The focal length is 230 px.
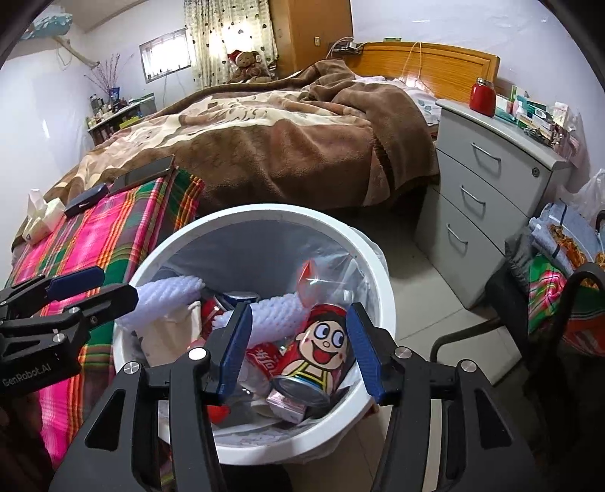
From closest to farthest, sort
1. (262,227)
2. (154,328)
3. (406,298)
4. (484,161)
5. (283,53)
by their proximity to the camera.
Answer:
(154,328) < (262,227) < (484,161) < (406,298) < (283,53)

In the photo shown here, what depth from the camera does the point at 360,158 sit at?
0.584 m

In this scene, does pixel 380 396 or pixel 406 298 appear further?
pixel 406 298

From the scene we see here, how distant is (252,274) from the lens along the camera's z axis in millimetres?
275

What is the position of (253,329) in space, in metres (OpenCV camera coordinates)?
(-0.036, 0.066, 0.188)

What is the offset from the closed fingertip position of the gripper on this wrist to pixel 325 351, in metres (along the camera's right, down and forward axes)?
(0.021, 0.038, 0.034)

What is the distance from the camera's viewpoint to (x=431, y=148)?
566 millimetres

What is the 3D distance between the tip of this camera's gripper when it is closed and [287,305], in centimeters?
8.7

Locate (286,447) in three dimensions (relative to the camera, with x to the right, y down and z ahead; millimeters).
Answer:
(-5, 106, 93)

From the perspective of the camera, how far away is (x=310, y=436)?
0.097 m

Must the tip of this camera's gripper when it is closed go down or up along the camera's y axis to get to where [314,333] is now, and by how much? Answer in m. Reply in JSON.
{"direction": "down", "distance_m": 0.028}

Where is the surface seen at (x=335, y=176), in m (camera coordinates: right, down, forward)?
(0.104, -0.200, 0.597)

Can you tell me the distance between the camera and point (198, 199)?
456 mm

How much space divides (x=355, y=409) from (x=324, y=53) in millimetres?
2100

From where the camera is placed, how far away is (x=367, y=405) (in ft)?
0.359

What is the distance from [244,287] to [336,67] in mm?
1490

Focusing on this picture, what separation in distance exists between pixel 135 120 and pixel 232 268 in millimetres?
2406

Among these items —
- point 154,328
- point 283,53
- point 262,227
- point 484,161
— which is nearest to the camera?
point 154,328

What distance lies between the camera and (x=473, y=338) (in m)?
0.551

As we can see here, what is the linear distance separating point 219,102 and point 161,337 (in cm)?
140.5

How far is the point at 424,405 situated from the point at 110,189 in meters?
0.573

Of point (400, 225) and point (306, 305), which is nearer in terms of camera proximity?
point (306, 305)

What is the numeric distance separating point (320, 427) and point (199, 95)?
1696mm

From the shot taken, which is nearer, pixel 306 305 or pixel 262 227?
pixel 306 305

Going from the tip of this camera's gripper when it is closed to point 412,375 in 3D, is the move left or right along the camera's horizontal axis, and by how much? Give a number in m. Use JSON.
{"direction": "right", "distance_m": 0.036}

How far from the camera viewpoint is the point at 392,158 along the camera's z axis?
564 millimetres

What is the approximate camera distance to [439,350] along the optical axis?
0.556 metres
